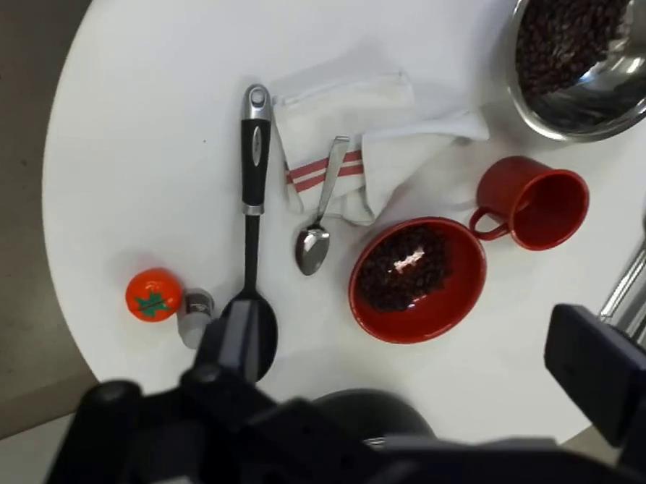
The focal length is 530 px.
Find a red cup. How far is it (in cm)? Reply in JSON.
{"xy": [546, 197], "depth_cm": 57.6}
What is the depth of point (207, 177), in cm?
56.0
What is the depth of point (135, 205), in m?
0.56
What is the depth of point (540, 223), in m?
0.57
